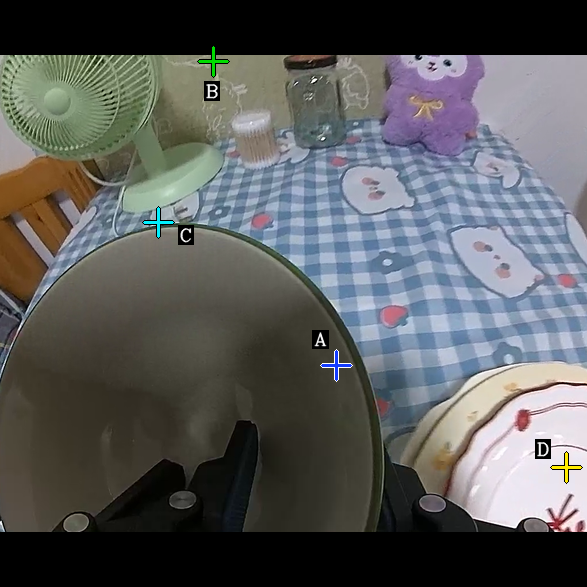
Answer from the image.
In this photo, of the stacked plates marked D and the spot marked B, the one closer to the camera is the stacked plates marked D.
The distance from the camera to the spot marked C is 43.1 centimetres.
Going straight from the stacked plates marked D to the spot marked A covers 19.4 centimetres.
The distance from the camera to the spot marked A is 7.7 centimetres.
